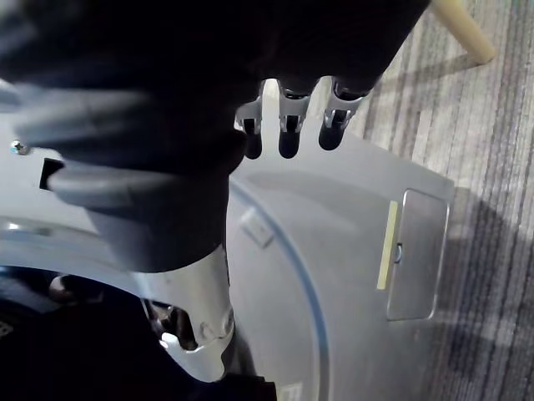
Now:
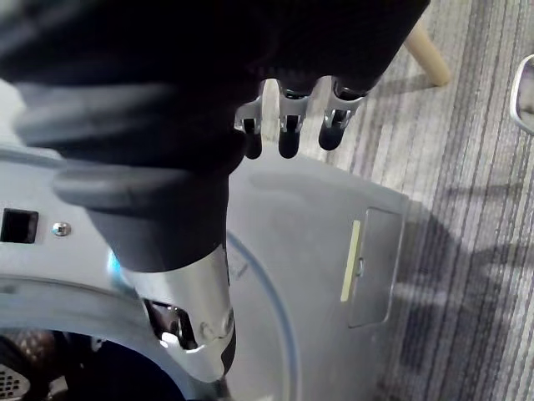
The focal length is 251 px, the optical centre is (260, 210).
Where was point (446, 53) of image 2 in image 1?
[488, 28]
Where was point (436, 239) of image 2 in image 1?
[488, 228]
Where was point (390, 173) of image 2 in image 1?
[431, 159]
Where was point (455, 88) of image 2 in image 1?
[502, 64]
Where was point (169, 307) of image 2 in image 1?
on the gripper
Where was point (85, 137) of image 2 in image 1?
on the gripper
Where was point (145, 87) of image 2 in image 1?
on the gripper
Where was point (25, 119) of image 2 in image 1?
on the gripper
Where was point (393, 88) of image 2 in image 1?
[431, 72]
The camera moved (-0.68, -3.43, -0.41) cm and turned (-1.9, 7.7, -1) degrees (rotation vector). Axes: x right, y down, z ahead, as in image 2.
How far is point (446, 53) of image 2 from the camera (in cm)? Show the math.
In image 1: (488, 28)
Lens distortion: too large to triangulate
Depth ≈ 51.8 cm
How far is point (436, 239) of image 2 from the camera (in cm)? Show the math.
In image 1: (488, 228)
Lens distortion: small
Corrected for the turn = (488, 228) rotated by (1.9, -7.7, 1) degrees = (432, 222)
Shift in y = 222 - 239 = -17 px
Pixels from centre = 222 - 210 = 12 px
Depth = (focal length * move down - pixels from centre * move ahead) / shift = (251 * (-3.43) - 12 * (-0.41)) / (-17) = (-860.93 - (-4.92)) / (-17) = -856.01 / (-17) = 50.4 cm
